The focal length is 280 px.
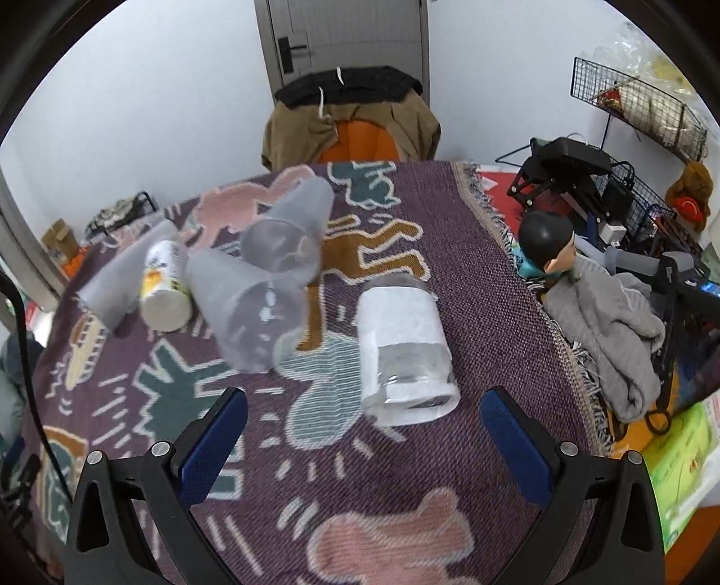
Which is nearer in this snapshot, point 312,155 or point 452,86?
point 312,155

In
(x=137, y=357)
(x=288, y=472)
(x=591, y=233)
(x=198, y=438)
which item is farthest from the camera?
(x=591, y=233)

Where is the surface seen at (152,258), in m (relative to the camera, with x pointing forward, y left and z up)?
(0.264, 0.260, 0.063)

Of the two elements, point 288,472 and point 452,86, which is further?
point 452,86

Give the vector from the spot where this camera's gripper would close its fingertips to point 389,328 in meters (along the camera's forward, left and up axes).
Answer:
(0.052, -0.015, 0.024)

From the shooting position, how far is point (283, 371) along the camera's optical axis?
23.7cm

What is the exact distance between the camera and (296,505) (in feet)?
0.52

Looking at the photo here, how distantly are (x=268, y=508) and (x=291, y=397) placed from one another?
0.10m

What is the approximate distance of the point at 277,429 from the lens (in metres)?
0.20

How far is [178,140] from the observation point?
1.19 meters

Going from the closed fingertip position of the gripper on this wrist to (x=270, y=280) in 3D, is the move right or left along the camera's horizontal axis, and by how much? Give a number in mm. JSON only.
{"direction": "left", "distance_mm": 70}

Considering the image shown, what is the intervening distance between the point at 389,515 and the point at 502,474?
8.9cm

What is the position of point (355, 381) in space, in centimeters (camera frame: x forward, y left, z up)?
(22.4, 0.7, -5.9)

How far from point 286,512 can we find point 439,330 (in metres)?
0.17

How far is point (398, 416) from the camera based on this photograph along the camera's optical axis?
8.02 inches

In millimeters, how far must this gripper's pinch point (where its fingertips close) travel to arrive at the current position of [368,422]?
89

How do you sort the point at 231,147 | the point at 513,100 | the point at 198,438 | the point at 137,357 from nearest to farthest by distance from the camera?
the point at 198,438
the point at 137,357
the point at 513,100
the point at 231,147

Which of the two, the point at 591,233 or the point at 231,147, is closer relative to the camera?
the point at 591,233

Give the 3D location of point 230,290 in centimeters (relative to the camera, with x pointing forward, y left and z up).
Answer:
(18.9, 10.0, 1.5)

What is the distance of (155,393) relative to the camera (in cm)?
22.6

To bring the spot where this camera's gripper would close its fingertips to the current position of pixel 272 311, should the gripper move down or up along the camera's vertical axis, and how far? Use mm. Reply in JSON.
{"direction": "up", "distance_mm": 35}

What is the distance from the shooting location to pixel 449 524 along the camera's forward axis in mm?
147

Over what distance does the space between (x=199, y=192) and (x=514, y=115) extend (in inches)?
72.59

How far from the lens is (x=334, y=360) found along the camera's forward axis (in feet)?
0.79

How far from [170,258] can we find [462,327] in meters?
0.33

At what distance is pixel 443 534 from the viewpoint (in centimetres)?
14.3

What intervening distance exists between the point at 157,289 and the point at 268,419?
179 mm
